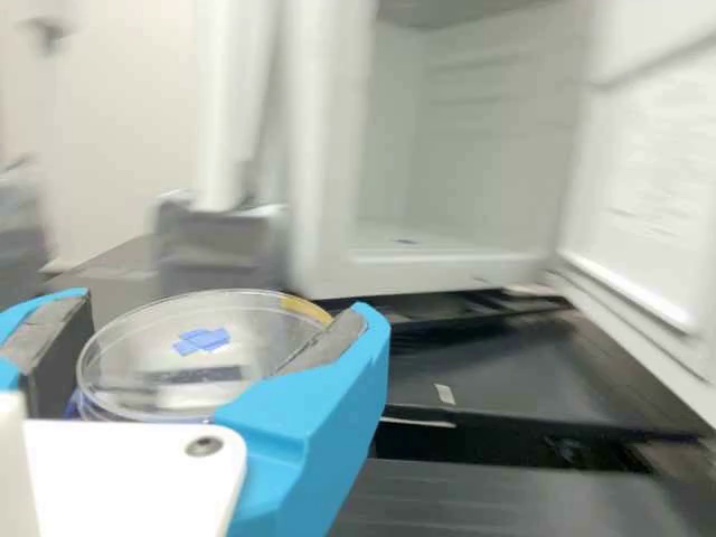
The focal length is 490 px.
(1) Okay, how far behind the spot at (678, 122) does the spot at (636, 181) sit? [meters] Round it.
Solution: 0.05
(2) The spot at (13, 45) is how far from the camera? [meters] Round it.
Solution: 0.89
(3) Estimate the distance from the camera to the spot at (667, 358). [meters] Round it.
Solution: 0.32
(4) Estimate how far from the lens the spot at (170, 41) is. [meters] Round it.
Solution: 0.89
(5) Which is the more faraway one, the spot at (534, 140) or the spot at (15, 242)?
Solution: spot at (534, 140)
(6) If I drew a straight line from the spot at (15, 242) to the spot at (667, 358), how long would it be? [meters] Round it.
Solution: 0.51
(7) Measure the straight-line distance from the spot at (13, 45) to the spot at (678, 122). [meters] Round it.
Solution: 1.06
